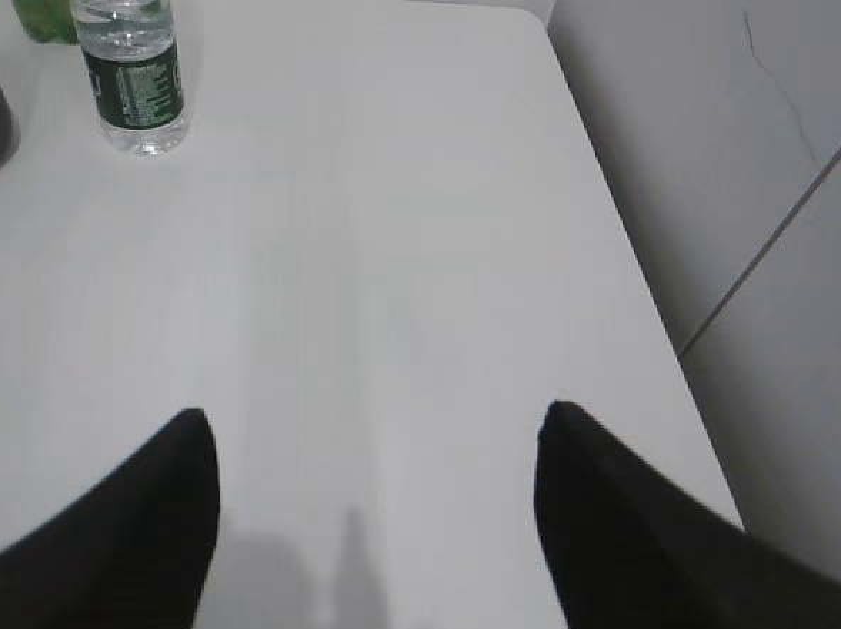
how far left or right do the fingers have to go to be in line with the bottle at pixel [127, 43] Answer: 14.3 centimeters to the left
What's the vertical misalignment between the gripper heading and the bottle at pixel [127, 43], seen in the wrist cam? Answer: 4.8 centimeters up
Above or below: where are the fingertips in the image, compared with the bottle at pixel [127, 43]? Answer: below
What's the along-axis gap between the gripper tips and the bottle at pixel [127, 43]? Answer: 34.8 centimeters
